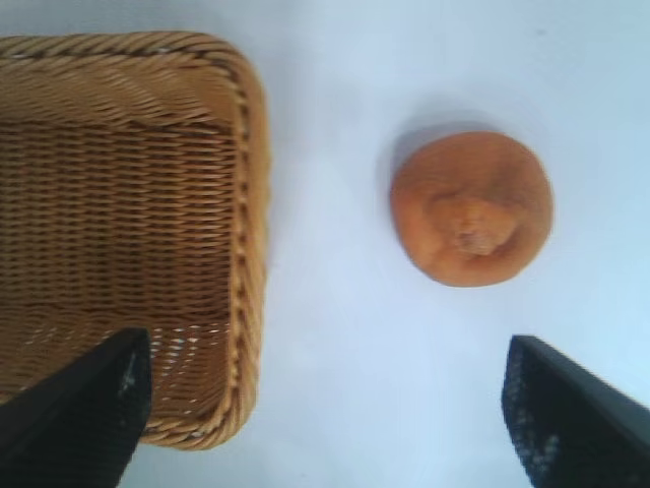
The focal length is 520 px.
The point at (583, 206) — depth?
Around 29.3 centimeters.
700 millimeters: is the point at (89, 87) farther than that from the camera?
No
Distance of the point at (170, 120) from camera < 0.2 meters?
No
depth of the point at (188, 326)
Roughly 32.5 centimeters.
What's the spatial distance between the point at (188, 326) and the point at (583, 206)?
That's roughly 24.3 centimeters.
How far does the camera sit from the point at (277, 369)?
Maybe 32.6 centimeters.
